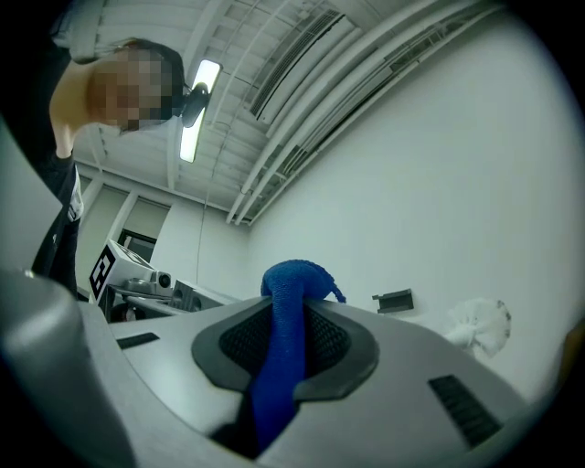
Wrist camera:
In this image, the depth of point x=234, y=130 is roughly 4.7 ft.
In this image, the depth of point x=314, y=149 is roughly 4.7 ft.
In this image, the depth of point x=217, y=114 is roughly 3.4 ft.
In this image, the depth of point x=282, y=189 is roughly 6.2 ft.
In this image, the depth of point x=337, y=345 is roughly 0.2 ft.
